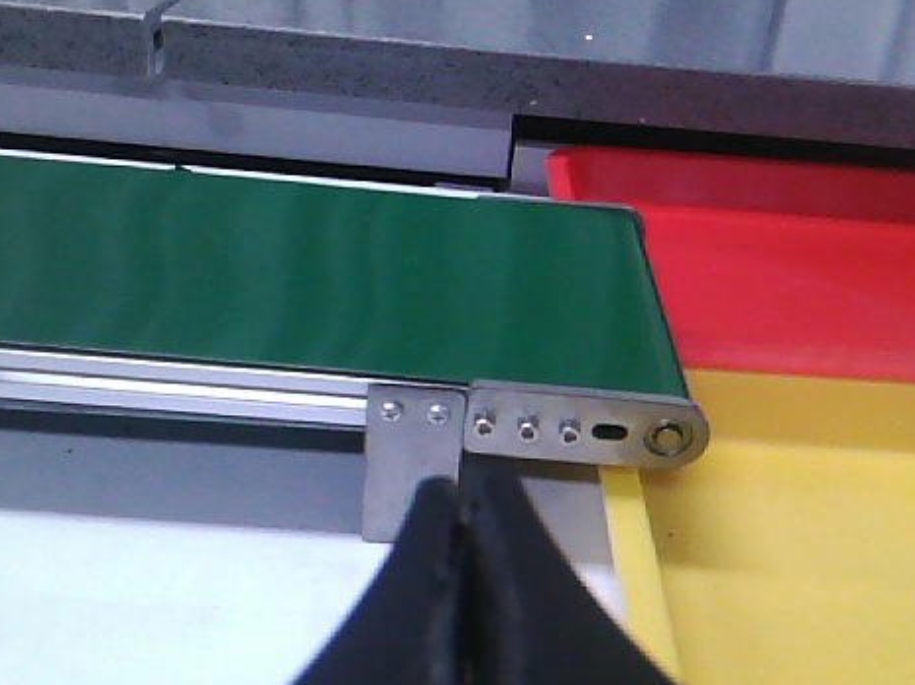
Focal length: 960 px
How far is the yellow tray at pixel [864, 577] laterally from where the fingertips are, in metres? Right 0.143 m
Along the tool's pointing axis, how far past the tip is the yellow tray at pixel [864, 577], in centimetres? 18.8 cm
